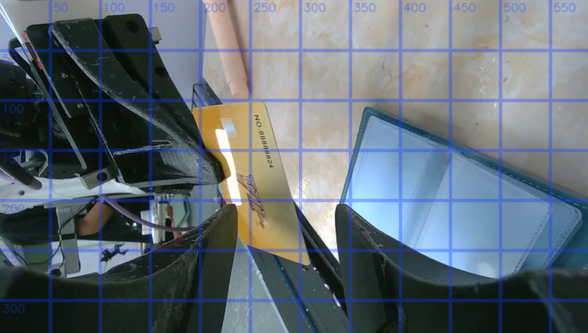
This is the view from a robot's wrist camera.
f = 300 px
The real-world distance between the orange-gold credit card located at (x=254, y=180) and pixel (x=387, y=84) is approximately 0.136 m.
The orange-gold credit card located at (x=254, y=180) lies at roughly 0.146 m from the camera.
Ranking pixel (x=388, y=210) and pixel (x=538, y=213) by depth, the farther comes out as pixel (x=388, y=210).
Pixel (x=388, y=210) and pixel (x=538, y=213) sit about 0.091 m from each other.
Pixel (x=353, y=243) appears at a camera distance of 0.110 m.
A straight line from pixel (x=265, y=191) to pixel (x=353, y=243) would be 0.052 m long.
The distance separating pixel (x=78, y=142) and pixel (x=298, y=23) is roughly 0.237 m.
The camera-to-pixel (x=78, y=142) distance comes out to 0.187 m.
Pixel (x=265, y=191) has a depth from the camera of 0.144 m.
